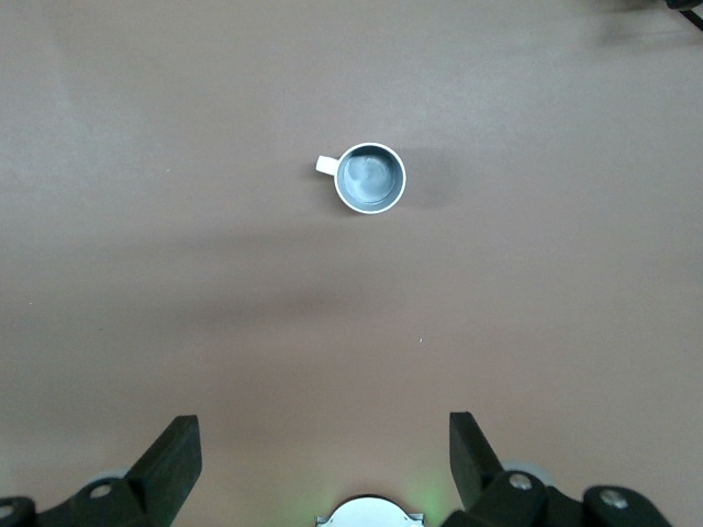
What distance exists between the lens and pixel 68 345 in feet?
2.233

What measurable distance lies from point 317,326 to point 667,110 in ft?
1.860

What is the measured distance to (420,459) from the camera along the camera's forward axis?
2.323 ft

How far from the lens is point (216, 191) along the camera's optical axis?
61.0cm

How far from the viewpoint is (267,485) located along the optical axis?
0.735 meters

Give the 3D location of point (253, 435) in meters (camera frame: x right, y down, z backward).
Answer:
(-0.170, 0.286, -0.710)

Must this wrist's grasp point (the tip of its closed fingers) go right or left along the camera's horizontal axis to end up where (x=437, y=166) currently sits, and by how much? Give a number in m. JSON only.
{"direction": "right", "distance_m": 0.127}

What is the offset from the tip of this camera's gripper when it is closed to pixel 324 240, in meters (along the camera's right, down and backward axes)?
(-0.033, -0.095, -0.458)

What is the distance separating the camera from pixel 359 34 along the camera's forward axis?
551 mm

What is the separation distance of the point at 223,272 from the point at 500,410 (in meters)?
0.486

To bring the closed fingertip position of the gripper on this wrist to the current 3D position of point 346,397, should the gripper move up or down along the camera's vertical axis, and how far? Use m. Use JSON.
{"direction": "down", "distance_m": 0.154}

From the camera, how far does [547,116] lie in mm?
567

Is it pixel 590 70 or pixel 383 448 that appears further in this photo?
pixel 383 448

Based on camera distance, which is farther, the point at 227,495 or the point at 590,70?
the point at 227,495

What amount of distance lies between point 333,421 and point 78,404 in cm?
43.0

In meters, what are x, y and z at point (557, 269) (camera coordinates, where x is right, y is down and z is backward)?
(0.297, 0.006, -0.618)

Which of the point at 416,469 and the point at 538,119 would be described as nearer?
the point at 538,119

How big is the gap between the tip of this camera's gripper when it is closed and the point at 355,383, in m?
0.529

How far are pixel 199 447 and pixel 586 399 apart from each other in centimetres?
68.0

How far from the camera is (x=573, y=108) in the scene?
562 millimetres

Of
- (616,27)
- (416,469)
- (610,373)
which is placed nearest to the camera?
(616,27)

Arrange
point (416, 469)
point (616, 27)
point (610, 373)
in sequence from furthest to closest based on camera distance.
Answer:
point (416, 469) > point (610, 373) > point (616, 27)

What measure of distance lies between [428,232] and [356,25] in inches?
11.45

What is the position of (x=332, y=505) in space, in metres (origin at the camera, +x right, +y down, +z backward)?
(-0.039, 0.421, -0.739)

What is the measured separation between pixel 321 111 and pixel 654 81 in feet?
1.440

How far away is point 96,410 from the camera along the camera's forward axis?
2.327 ft

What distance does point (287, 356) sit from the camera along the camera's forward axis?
67.0cm
